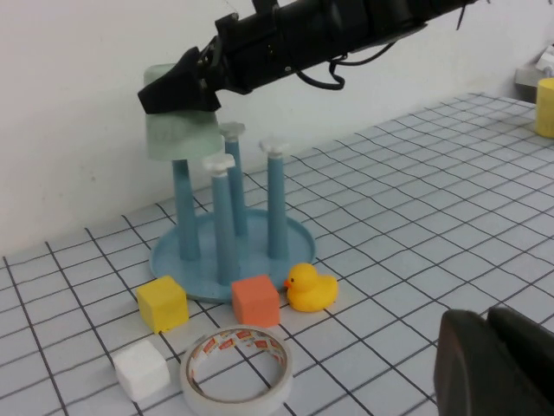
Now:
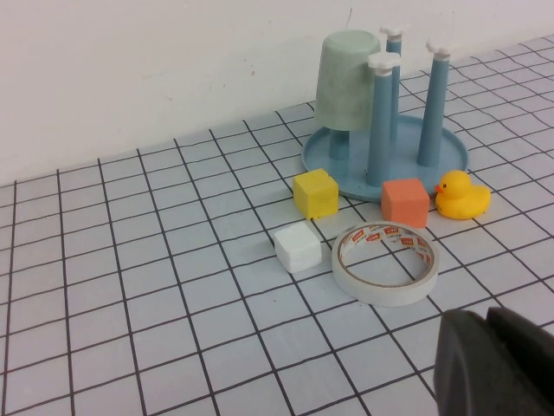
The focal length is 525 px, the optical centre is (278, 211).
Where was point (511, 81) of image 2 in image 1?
[350, 169]
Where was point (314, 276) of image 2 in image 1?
[162, 401]
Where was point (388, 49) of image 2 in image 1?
[226, 150]
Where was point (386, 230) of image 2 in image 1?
[239, 335]
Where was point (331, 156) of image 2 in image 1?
[181, 258]
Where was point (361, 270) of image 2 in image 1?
[214, 386]
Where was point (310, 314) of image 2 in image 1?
out of view
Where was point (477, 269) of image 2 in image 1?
[331, 365]
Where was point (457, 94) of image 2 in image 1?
[302, 184]
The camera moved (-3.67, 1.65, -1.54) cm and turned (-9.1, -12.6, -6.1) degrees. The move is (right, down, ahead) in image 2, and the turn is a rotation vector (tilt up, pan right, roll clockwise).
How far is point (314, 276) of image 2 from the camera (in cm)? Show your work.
Same point in image 1: (162, 401)
Lens distortion: small
Corrected for the turn = (162, 401) rotated by (9.1, 12.6, 6.1) degrees = (268, 301)
Shift in x = 268 - 314 = -46 px
Pixels from centre = 268 - 278 = -10 px
Depth = (focal length * move right - pixels from centre * move ahead) / shift = (525 * (-3.67) - (-10) * (-1.54)) / (-46) = (-1926.75 - 15.4) / (-46) = -1942.15 / (-46) = 42.2 cm
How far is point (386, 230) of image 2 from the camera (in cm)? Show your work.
Same point in image 1: (239, 335)
Lens distortion: small
Corrected for the turn = (239, 335) rotated by (9.1, 12.6, 6.1) degrees = (346, 251)
Shift in x = 346 - 386 = -40 px
Pixels from centre = 346 - 278 = 68 px
Depth = (focal length * move right - pixels from centre * move ahead) / shift = (525 * (-3.67) - 68 * (-1.54)) / (-40) = (-1926.75 - (-104.72)) / (-40) = -1822.03 / (-40) = 45.6 cm
